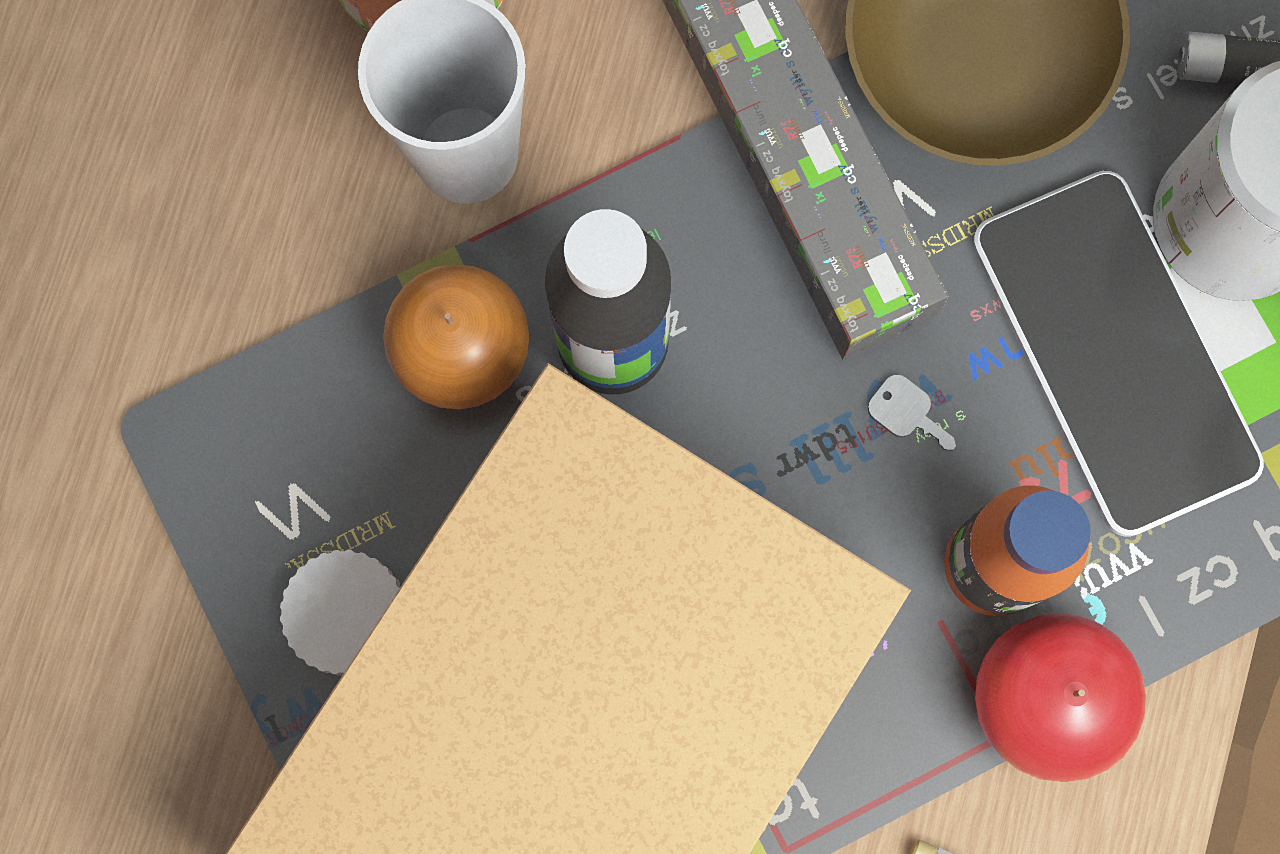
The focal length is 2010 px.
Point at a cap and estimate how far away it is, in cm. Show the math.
Pixel: (335, 607)
Endpoints: (297, 656), (364, 553)
Size in pixels = sqrt((364 - 297)**2 + (656 - 553)**2) = 123 px
Actual size ~ 5.1 cm
Depth = focal length * actual size / size in pixels = 2010 * 5.1 / 123 = 83.3 cm
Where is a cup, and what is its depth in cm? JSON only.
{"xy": [448, 92], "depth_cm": 87.9}
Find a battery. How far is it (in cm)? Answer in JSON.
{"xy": [1224, 57], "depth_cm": 87.9}
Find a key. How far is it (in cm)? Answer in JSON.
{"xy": [906, 411], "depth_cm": 87.0}
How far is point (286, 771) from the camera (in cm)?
76.1
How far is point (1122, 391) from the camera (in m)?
0.866
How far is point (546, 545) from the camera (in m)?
0.775
